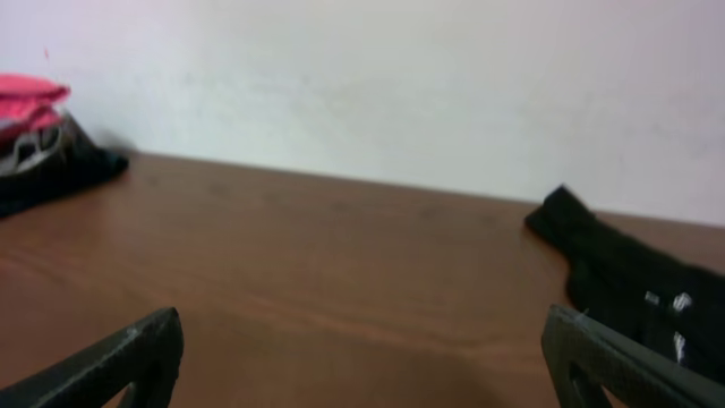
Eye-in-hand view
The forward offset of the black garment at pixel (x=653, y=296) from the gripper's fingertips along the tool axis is 24.5cm.
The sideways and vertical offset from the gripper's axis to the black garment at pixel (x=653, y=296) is 31.4cm right and 18.3cm down.
